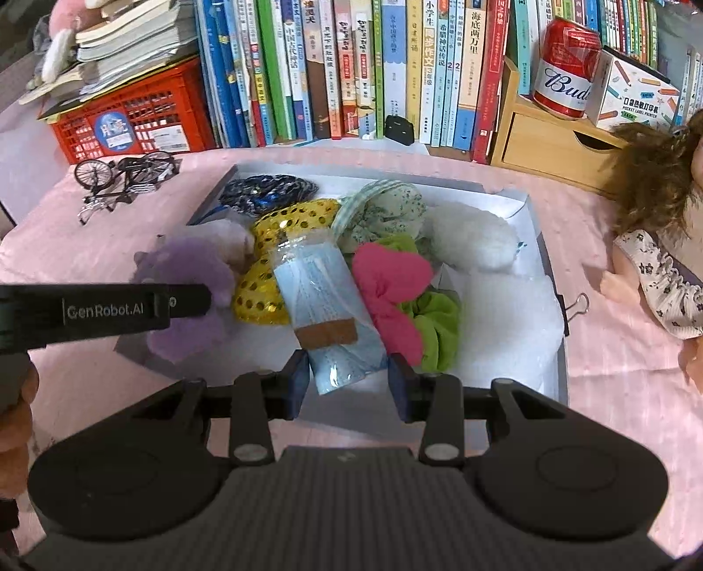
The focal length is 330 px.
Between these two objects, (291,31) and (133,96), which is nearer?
(291,31)

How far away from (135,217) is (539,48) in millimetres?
518

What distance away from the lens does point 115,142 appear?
1.340 ft

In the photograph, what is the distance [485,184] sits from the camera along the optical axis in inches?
13.28

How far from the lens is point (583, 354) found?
0.207 metres

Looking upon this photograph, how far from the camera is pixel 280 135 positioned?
0.415m

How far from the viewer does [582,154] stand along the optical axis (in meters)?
0.304

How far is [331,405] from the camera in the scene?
19.5cm

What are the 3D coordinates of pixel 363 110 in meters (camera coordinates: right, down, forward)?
(0.019, -0.219, 0.381)

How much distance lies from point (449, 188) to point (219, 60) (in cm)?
31.7

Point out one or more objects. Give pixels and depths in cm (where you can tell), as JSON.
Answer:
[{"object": "beer can", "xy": [565, 70], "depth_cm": 23.2}, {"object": "dark blue drawstring bag", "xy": [268, 191], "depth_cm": 24.3}, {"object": "white tray", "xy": [534, 229], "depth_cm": 25.3}, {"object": "pink scrunchie", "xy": [391, 281], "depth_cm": 17.5}, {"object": "gold sequin pouch", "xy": [273, 264]}]

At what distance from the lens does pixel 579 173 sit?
32.2cm

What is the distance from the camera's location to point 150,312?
0.382 ft

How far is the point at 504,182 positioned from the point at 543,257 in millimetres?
146

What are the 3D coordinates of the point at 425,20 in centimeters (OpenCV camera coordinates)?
(8.5, -29.0, 27.3)

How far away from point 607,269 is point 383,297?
254 millimetres

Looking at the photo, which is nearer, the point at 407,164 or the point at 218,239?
the point at 218,239

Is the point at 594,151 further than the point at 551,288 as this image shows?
Yes
